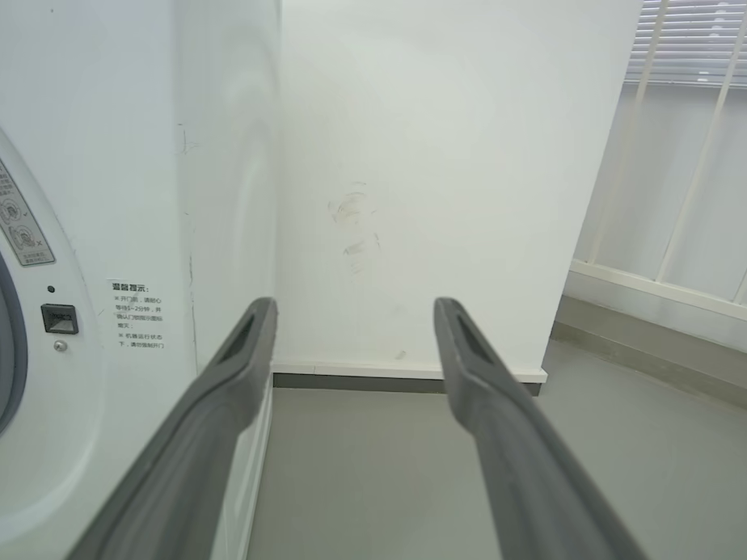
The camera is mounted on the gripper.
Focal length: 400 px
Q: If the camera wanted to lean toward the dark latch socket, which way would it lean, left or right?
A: Left
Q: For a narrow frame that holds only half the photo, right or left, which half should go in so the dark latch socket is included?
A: Left
